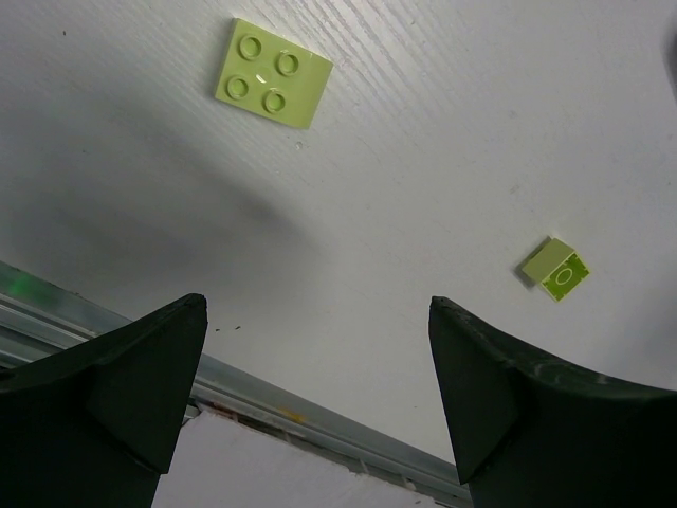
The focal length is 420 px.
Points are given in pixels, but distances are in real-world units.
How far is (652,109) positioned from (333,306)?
0.239 meters

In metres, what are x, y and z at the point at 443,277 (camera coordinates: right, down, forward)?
(0.076, 0.013, 0.280)

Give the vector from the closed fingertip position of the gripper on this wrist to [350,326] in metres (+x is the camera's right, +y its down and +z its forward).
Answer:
(0.019, 0.029, 0.128)

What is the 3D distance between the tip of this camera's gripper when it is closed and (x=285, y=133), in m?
0.095

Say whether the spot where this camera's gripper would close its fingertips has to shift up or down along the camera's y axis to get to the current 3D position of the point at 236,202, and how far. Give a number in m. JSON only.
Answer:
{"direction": "up", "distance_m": 0.045}

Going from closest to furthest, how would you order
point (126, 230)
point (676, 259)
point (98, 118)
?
point (98, 118)
point (126, 230)
point (676, 259)

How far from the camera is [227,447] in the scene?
0.962ft

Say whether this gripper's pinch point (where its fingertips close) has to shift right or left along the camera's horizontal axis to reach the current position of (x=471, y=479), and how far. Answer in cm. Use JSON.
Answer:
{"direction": "right", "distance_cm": 4.1}

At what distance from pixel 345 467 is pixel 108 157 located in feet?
0.976

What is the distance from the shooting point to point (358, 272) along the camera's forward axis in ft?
0.842

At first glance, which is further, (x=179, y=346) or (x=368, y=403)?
(x=368, y=403)

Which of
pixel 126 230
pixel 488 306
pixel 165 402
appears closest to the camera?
pixel 165 402

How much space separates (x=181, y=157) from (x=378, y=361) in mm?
194

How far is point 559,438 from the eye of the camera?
65 millimetres

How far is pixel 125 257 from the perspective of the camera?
20.9cm

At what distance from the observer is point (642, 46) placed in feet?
0.778

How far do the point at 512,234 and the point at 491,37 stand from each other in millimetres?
127

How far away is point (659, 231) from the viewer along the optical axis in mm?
325

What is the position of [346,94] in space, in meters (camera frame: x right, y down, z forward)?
(0.008, -0.079, 0.202)

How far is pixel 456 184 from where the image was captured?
0.808 ft

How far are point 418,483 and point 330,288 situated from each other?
0.274m

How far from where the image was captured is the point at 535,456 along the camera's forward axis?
0.237ft

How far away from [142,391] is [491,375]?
3.24 inches

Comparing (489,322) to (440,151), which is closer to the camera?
(440,151)

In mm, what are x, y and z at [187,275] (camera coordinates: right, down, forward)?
(-77, 10, 224)

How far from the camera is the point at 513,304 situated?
1.037 feet

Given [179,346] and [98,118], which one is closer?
[179,346]
